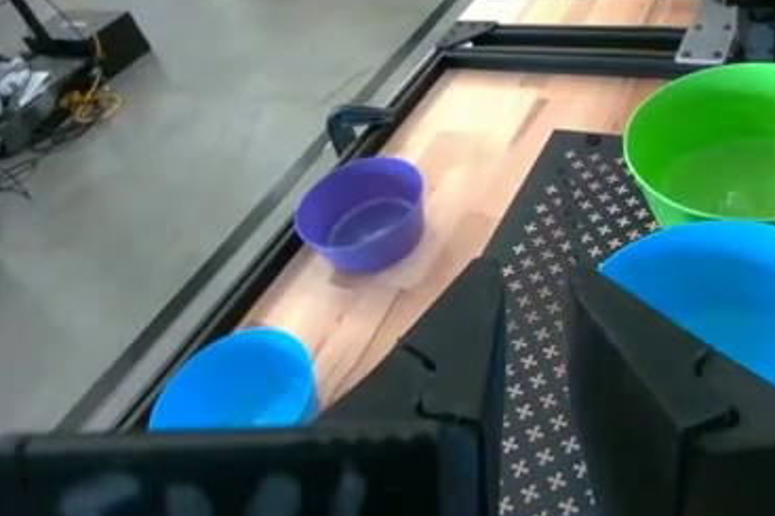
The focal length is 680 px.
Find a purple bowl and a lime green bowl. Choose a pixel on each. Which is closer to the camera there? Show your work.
Purple bowl: pixel (359, 211), depth ≈ 65.3 cm
Lime green bowl: pixel (757, 137), depth ≈ 37.5 cm
Compare the depths: 37.5 < 65.3
Answer: lime green bowl
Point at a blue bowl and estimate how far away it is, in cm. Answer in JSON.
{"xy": [767, 293], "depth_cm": 28.5}
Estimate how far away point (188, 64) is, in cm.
314.5
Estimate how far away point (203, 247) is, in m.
2.104
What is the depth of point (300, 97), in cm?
266.0
